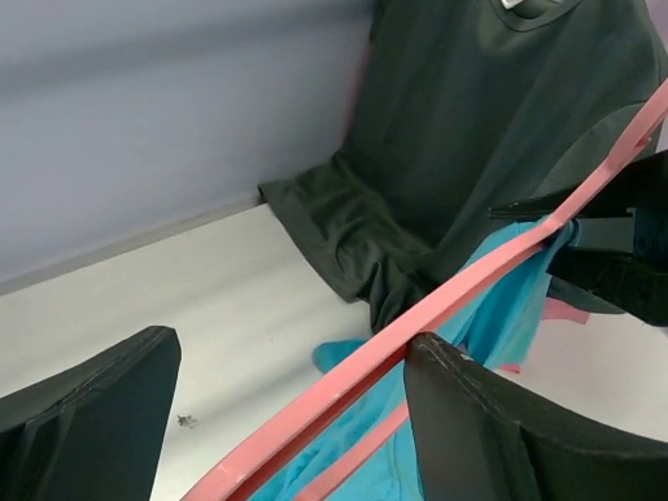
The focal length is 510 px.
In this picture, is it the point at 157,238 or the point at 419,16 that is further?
the point at 157,238

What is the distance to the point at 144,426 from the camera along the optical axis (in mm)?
117

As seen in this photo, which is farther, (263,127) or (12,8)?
(263,127)

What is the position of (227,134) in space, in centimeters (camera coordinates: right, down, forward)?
(-14.6, -15.8, 69.8)

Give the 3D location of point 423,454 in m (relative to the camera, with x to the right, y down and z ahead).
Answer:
(0.023, 0.052, 0.126)

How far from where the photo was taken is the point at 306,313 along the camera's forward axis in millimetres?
655

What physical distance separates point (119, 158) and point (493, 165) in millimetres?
437

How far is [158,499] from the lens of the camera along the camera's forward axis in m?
0.473

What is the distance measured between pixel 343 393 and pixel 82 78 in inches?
21.02

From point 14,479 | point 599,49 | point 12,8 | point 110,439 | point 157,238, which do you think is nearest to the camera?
point 14,479

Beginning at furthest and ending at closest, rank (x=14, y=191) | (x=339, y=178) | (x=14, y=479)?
(x=339, y=178)
(x=14, y=191)
(x=14, y=479)

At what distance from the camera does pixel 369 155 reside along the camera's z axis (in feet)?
2.612

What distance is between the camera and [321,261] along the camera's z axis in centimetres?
70.9

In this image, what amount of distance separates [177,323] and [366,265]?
0.257 metres

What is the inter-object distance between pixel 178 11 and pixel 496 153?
1.207ft

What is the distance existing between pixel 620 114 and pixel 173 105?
18.70 inches

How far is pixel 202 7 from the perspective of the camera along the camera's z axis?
1.849 ft

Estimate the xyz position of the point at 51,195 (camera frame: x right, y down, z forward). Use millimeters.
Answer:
(-339, -66, 592)

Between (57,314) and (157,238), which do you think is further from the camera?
(157,238)

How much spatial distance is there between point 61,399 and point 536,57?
49.7 centimetres

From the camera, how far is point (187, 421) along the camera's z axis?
53.2 cm

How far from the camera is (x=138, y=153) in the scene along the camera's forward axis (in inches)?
24.80

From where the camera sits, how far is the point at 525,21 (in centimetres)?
48.1
